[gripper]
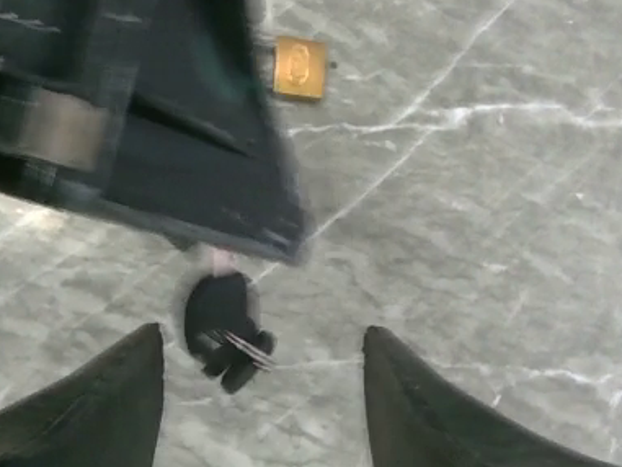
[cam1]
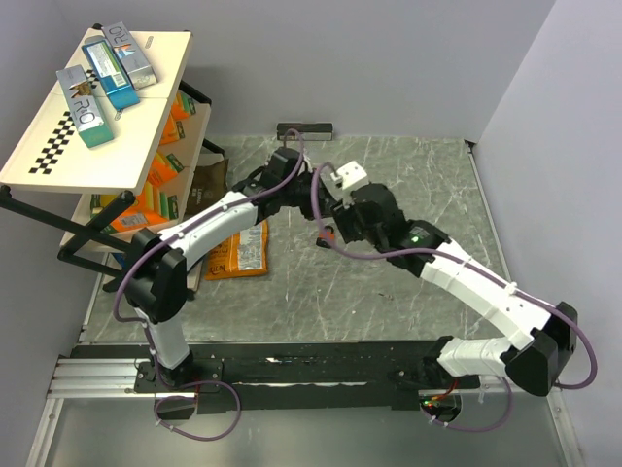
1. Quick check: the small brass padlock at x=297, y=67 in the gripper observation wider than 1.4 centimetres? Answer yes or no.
yes
